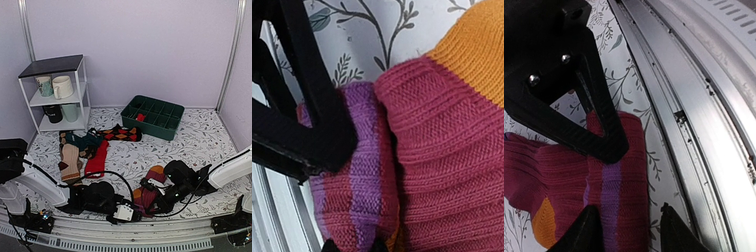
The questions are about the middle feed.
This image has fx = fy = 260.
1. Seen from my wrist camera, is the purple-striped cuff seen at (366, 163) above or below my line, and how far?
[A] 3 cm down
[B] 3 cm up
[B] 3 cm up
2. How far ahead of your fingertips is the purple-striped cuff seen at (366, 163), counting only the way the gripper faces? Round it.
1 cm
